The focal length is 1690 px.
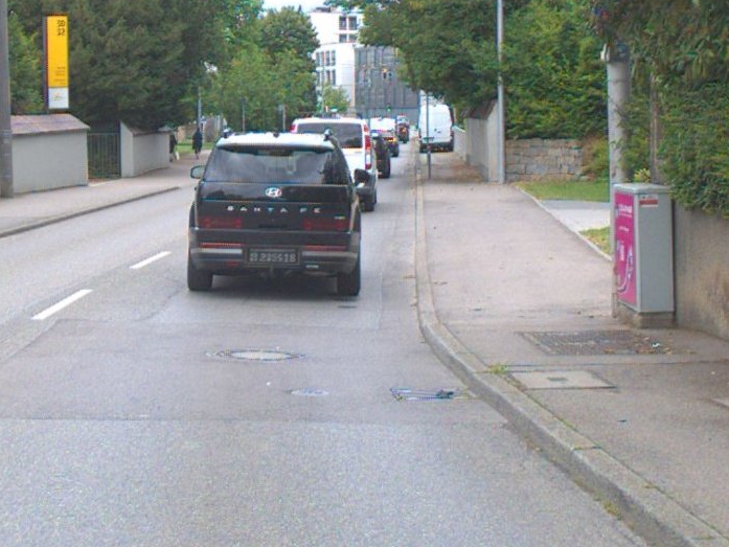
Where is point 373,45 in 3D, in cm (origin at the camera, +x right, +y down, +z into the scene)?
(31, -688, 5339)

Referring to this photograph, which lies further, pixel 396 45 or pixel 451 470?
pixel 396 45

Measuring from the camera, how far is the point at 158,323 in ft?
51.1

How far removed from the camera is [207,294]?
18246 mm

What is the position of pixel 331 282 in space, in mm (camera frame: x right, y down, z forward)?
(-366, 92, 18202)

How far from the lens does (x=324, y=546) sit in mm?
6990

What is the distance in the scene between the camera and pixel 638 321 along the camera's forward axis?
14.4 metres

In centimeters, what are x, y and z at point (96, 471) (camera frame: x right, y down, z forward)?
(-135, 95, 853)

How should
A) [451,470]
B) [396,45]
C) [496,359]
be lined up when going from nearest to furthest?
[451,470] → [496,359] → [396,45]

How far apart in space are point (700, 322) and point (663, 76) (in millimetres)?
1969

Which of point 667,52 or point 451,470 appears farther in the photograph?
point 667,52

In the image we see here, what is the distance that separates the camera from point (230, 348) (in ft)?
44.6

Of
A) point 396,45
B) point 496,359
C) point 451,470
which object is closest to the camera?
point 451,470

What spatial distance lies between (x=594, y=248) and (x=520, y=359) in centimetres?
1224

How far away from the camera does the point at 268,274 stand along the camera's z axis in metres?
17.4

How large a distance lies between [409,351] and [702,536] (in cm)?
696

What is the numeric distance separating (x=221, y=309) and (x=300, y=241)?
107 centimetres

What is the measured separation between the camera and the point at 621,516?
7585mm

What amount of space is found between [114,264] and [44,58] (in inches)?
1477

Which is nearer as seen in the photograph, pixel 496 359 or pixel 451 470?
pixel 451 470

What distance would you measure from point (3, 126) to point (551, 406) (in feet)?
107

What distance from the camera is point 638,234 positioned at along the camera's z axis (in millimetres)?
14214

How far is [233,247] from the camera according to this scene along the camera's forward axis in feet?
56.5
